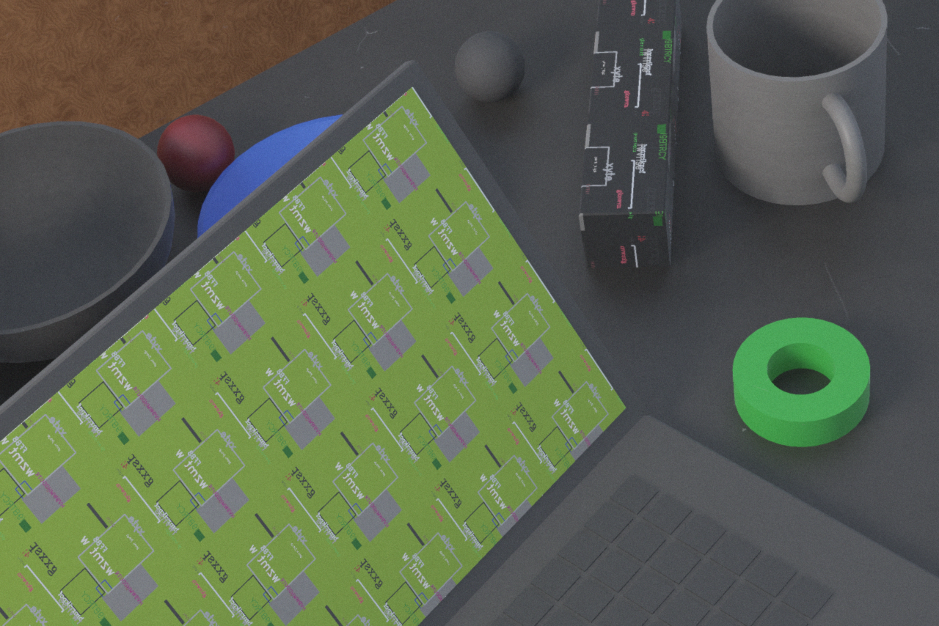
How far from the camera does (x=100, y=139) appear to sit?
104.0 cm

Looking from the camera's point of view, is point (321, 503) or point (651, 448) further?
point (651, 448)

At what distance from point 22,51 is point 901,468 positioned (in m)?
0.761

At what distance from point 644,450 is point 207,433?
0.219 meters

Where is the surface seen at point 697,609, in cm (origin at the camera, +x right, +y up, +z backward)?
(9.9, -12.9, -83.4)

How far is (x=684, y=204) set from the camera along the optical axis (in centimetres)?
101.6

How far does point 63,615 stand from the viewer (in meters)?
0.753

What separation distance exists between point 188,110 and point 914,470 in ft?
2.556

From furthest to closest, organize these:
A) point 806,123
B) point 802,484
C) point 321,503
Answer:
point 806,123, point 802,484, point 321,503

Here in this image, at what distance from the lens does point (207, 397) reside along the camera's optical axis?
78.9 cm

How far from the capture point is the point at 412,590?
83.9 cm

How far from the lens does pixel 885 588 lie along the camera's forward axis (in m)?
0.828

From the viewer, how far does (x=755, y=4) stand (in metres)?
1.009

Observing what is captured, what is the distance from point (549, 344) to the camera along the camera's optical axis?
34.68 inches

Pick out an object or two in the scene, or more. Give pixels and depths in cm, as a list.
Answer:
- ball (195, 152): 104.5 cm

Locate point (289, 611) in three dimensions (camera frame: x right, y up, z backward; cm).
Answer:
(-7.6, -12.6, -80.6)

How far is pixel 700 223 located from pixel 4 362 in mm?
366
